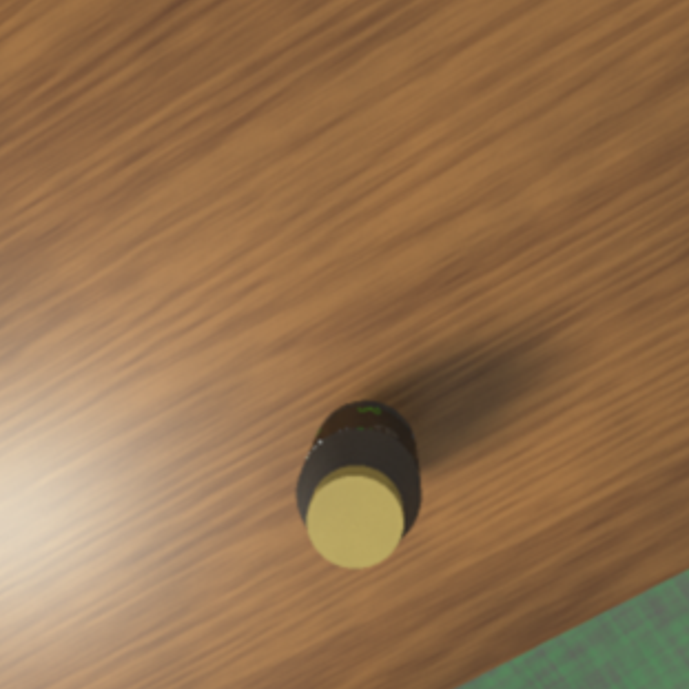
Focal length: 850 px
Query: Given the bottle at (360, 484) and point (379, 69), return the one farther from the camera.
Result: point (379, 69)
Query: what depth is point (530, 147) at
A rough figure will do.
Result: 0.34 meters
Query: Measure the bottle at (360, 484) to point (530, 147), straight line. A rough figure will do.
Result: 0.16 meters
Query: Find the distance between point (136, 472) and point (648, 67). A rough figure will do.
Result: 0.26 meters
